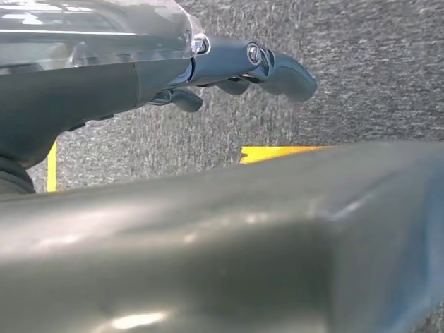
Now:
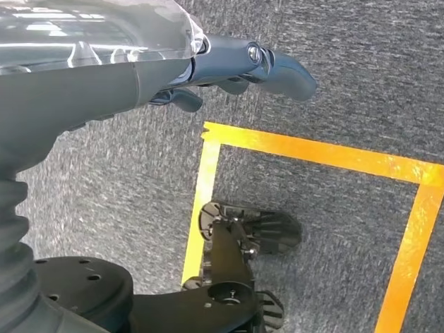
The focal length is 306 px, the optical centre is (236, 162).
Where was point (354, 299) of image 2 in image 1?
[441, 319]
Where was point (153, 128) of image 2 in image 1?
[192, 162]
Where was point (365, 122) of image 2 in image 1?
[411, 117]
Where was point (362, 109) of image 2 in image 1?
[405, 103]
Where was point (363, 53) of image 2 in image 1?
[394, 48]
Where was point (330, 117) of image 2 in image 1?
[371, 119]
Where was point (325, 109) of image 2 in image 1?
[364, 111]
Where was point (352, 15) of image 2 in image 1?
[375, 14]
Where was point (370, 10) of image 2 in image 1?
[393, 6]
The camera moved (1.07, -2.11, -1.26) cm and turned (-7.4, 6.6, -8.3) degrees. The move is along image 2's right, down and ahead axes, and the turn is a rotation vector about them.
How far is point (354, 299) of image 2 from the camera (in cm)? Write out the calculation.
Same point in image 1: (441, 319)
Lens distortion: small
With the camera's turn undone = (441, 319) rotated by (7.4, -6.6, 8.3) degrees = (365, 286)
Shift in y = 286 − 299 = -13 px
Pixels from centre = 286 − 162 = 124 px
Depth = (focal length × move down − pixels from centre × move ahead) / shift = (306 × (-2.11) − 124 × (-1.26)) / (-13) = (-645.66 − (-156.24)) / (-13) = -489.42 / (-13) = 37.6 cm
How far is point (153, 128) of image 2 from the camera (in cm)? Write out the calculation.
Same point in image 1: (192, 162)
Lens distortion: small
With the camera's turn undone = (192, 162) rotated by (7.4, -6.6, 8.3) degrees = (158, 113)
Shift in y = 113 − 128 = -15 px
Pixels from centre = 113 − 162 = -49 px
Depth = (focal length × move down − pixels from centre × move ahead) / shift = (306 × (-2.11) − (-49) × (-1.26)) / (-15) = (-645.66 − 61.74) / (-15) = -707.4 / (-15) = 47.2 cm
